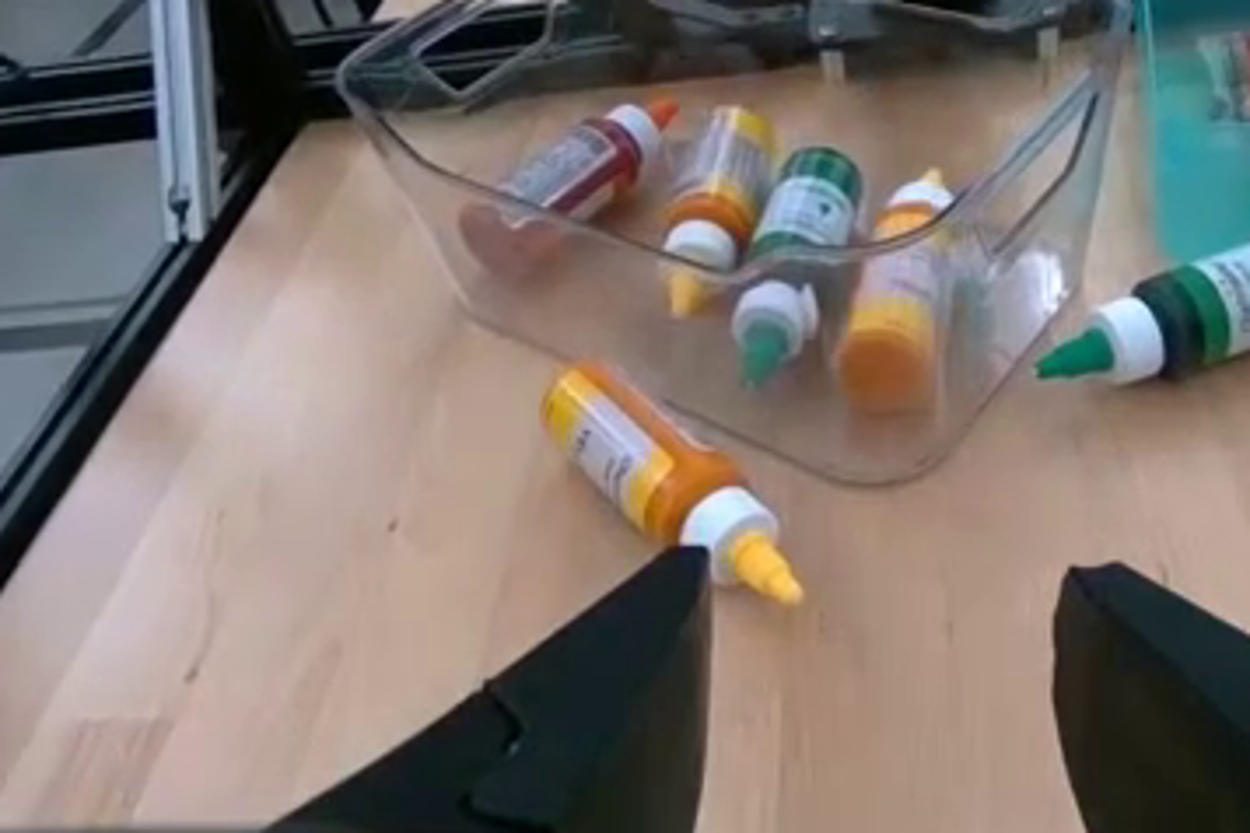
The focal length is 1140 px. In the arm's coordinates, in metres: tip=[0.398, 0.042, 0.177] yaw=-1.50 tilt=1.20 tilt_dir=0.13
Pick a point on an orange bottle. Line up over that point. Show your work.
Orange bottle: pixel (670, 481)
Going straight down, the gripper lands: below the image
Gap right in the image ≈ -0.071 m
Gap up in the image ≈ 0.170 m
Image right, in the arm's axes = (cos(yaw), sin(yaw)) = (cos(-1.50), sin(-1.50)) = (0.071, -0.997)
Image up, in the arm's axes = (-sin(yaw), cos(yaw)) = (0.997, 0.071)
Move = gap right · image right + gap up · image up = -0.071 · (0.071, -0.997) + 0.170 · (0.997, 0.071) = (0.164, 0.083) m
Goal = tip + move = (0.398, 0.042) + (0.164, 0.083) = (0.562, 0.125) m
Distance to move = √(0.164² + 0.083²) = 0.184 m
Lined up already (within 0.02 m)? 0.184 ≥ 0.02, so no
